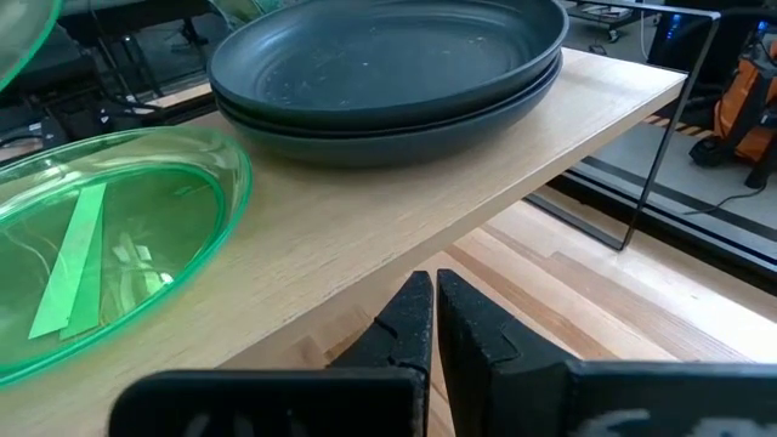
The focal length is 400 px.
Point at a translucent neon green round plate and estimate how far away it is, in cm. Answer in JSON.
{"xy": [123, 204], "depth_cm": 19.5}
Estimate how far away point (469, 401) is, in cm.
7.1
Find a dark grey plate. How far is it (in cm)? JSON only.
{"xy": [338, 64], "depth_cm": 25.6}
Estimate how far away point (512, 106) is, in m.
0.173
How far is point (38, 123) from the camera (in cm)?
64.1
